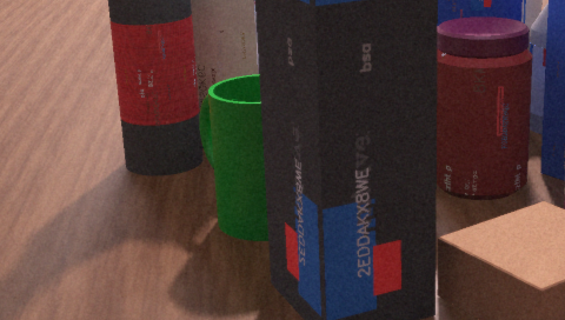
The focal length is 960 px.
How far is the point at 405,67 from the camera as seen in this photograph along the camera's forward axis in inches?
17.73

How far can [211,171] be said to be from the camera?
2.372 feet

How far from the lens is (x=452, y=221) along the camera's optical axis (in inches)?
24.24

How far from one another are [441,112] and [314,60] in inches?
8.79

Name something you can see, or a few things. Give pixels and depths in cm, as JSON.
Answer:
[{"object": "box", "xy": [543, 274], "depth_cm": 46.6}, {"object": "jar", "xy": [483, 107], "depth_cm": 61.7}, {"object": "bottle", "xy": [152, 33], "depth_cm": 68.1}]

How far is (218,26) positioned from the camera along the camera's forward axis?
2.398ft

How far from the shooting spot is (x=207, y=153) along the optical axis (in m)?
0.66

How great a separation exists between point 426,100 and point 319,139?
58 mm

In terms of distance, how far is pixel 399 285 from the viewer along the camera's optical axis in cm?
48.9

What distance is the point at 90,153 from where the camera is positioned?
0.77 metres

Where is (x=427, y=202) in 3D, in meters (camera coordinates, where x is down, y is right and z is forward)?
(0.022, 0.073, 0.480)

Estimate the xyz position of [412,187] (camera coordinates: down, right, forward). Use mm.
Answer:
(14, 65, 473)

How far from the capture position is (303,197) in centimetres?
47.6
